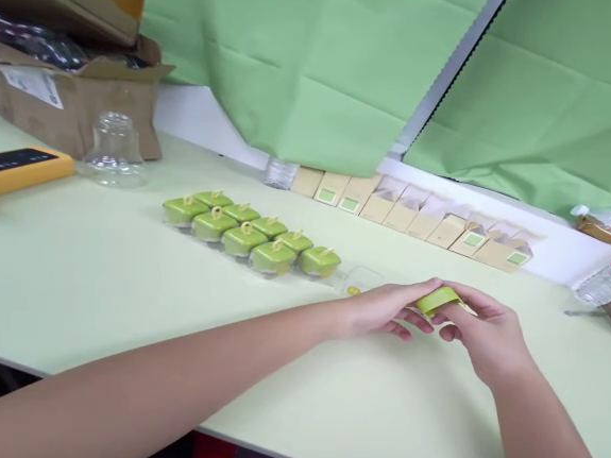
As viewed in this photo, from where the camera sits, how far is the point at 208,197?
49.4 centimetres

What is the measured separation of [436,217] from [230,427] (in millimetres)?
556

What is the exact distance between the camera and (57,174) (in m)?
0.506

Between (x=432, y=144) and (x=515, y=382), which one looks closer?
(x=515, y=382)

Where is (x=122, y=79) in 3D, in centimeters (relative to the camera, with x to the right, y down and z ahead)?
(-23.2, -25.2, 52.8)

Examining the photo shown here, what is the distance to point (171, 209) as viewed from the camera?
462mm

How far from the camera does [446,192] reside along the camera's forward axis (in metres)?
0.647

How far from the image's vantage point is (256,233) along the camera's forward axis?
437 millimetres

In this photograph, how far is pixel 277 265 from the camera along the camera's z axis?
409 millimetres

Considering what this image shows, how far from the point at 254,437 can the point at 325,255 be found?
26.5 cm

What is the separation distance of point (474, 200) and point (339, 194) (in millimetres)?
270

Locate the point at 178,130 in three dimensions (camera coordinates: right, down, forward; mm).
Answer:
(-251, -259, 787)

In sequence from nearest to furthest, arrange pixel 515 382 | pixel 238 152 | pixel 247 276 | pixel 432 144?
1. pixel 515 382
2. pixel 247 276
3. pixel 432 144
4. pixel 238 152

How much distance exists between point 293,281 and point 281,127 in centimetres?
37.7

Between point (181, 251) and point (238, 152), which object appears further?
point (238, 152)

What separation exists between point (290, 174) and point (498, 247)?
0.459 metres

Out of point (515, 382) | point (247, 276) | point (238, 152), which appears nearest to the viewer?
point (515, 382)

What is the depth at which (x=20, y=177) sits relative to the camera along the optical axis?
0.471 metres

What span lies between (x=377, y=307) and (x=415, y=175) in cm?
45.2

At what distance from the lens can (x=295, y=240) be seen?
0.458 m

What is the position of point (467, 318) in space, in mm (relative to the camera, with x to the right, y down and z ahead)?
(158, 114, 296)

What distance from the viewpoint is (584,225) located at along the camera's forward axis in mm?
590

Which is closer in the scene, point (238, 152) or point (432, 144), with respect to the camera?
point (432, 144)
